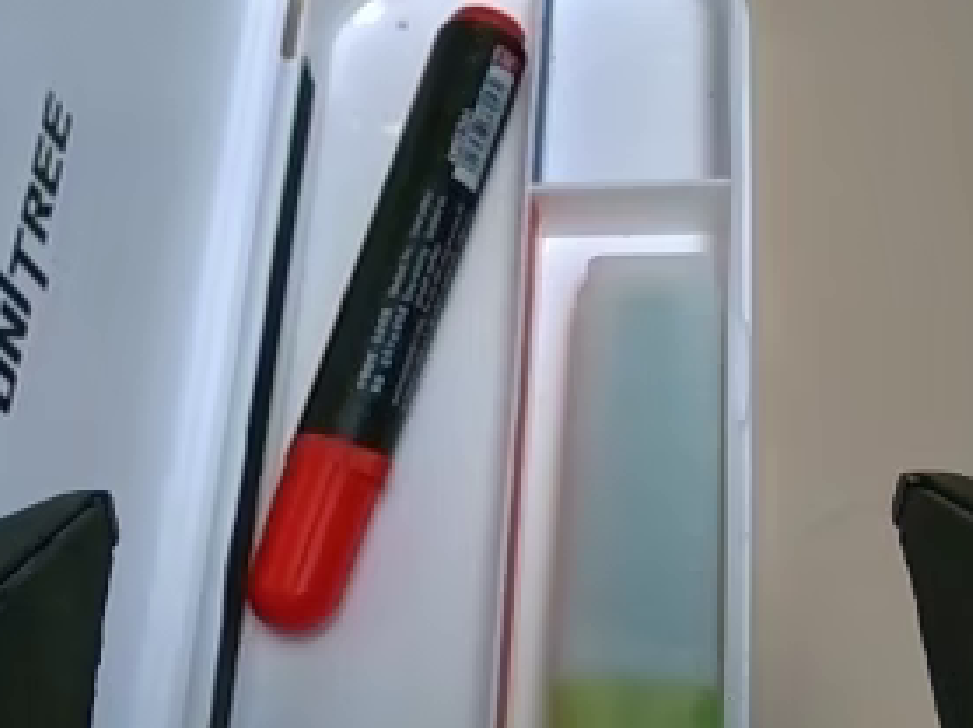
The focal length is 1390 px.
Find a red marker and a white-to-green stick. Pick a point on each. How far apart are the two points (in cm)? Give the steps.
Red marker: pixel (386, 320), depth: about 24.4 cm
White-to-green stick: pixel (635, 582), depth: about 22.7 cm
Difference across the image: about 6.1 cm
Depth difference = 24.4 - 22.7 = 1.7 cm
Straight-line distance = sqrt(difference across the image^2 + depth difference^2) = sqrt(6.1^2 + 1.7^2) = 6.3 cm
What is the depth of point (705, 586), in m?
0.225
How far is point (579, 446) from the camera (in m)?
0.240
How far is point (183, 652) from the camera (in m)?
0.226
